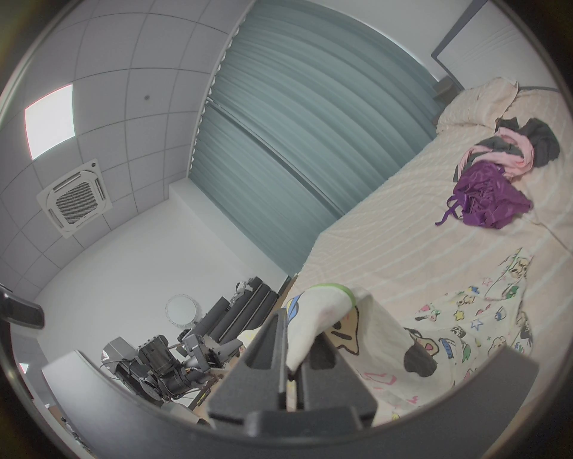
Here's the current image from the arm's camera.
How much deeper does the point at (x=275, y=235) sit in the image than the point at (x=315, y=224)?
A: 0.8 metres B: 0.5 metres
B: 0.5 metres

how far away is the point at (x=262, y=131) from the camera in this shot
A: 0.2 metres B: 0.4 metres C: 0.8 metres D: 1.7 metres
D: 1.7 metres

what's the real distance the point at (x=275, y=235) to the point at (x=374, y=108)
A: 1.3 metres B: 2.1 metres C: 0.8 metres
B: 2.1 metres

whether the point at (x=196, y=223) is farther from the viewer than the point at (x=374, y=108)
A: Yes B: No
A: Yes

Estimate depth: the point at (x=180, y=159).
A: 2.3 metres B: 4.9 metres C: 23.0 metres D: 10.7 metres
A: 2.3 metres

